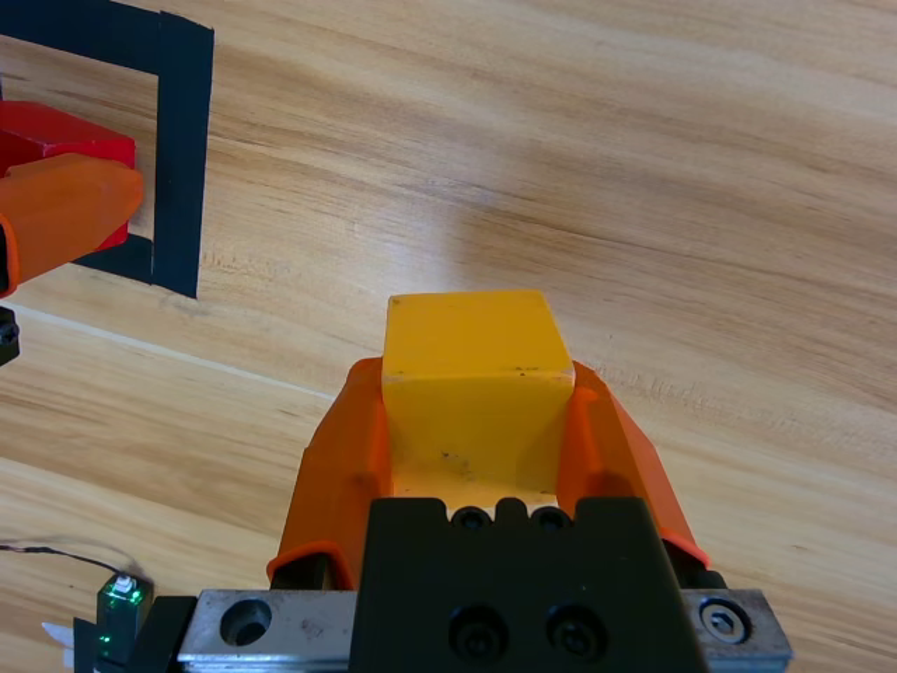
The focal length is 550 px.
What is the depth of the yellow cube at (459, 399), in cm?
12.2
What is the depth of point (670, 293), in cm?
20.5
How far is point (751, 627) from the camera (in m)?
0.07
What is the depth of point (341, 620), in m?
0.08
